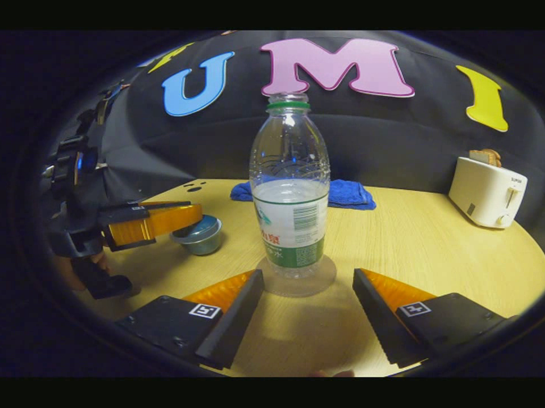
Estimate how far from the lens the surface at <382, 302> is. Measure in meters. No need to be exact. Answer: It's roughly 0.07 m from the lens.
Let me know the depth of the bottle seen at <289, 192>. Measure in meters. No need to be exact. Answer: It's about 0.13 m away.
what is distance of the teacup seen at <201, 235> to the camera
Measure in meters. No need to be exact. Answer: Close to 0.22 m.
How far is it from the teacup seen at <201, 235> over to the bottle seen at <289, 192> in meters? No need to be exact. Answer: Somewhere around 0.15 m.
